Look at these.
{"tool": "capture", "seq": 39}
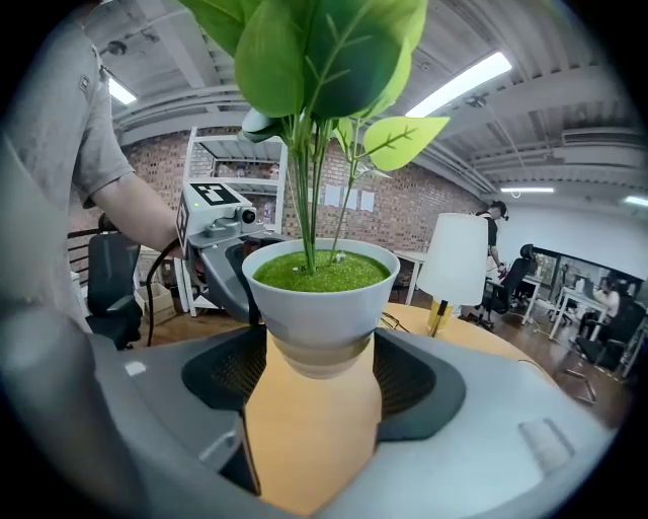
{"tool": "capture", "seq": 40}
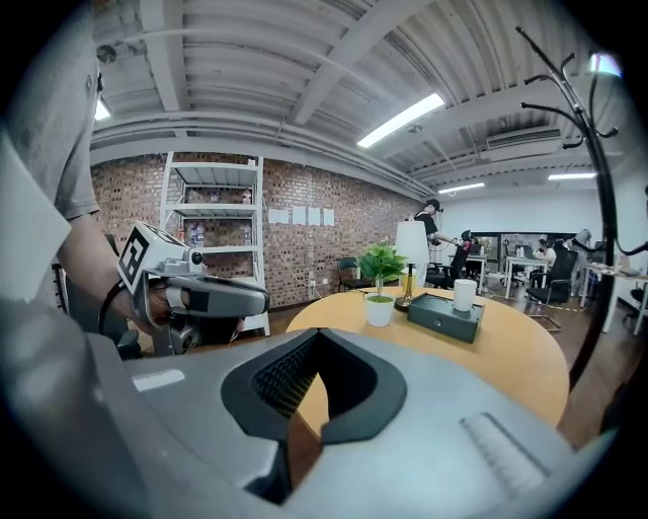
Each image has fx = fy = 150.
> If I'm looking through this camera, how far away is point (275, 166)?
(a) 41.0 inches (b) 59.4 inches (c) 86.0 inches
(c)
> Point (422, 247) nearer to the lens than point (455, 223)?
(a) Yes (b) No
(a)
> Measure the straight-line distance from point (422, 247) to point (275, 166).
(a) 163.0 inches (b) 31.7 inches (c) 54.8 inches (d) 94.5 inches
(d)
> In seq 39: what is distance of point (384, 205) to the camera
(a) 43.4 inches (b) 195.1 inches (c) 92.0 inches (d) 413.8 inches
(c)
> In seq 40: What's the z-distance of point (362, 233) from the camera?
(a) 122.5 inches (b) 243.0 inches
(a)
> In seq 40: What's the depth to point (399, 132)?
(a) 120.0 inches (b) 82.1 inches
(b)
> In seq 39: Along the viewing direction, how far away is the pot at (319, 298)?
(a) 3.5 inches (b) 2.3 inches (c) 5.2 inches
(b)
